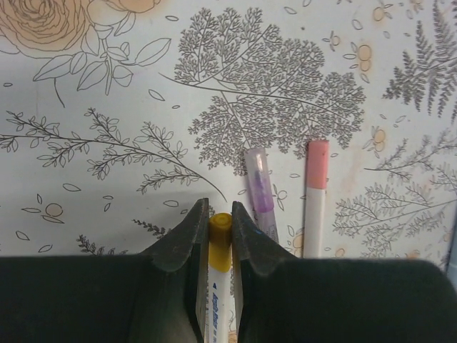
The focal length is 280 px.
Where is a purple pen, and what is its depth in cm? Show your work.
Location: (254, 156)
Edge pixels: (252, 197), (271, 194)
Apparent span = √((271 − 252)² + (197 − 194)²) = 19 px
Real span ≈ 1.2 cm
Distance = focal length × real span / apparent span = 280 × 1.2 / 19 = 17.7 cm
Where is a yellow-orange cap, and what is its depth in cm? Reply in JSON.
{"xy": [219, 259], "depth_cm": 14.3}
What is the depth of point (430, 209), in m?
0.245
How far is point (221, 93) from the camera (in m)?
0.152
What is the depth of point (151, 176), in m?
0.151
